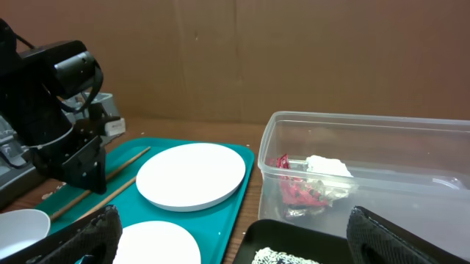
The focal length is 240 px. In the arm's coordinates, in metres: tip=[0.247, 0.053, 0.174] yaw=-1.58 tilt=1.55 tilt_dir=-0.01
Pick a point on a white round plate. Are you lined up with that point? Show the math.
White round plate: pixel (189, 177)
Going straight down, the gripper lands: below the image
Offset right in the image ≈ -0.085 m
Offset up in the image ≈ 0.271 m
Image right, in the arm's axes = (cos(yaw), sin(yaw)) = (cos(-1.58), sin(-1.58)) = (-0.009, -1.000)
Image up, in the arm's axes = (-sin(yaw), cos(yaw)) = (1.000, -0.009)
Move = offset right × image right + offset up × image up = -0.085 × (-0.009, -1.000) + 0.271 × (1.000, -0.009) = (0.272, 0.083) m
New position = tip + move = (0.247, 0.053) + (0.272, 0.083) = (0.519, 0.136) m
Distance to move = √(0.272² + 0.083²) = 0.284 m
Lined up (within 0.02 m)? 0.284 ≥ 0.02, so no
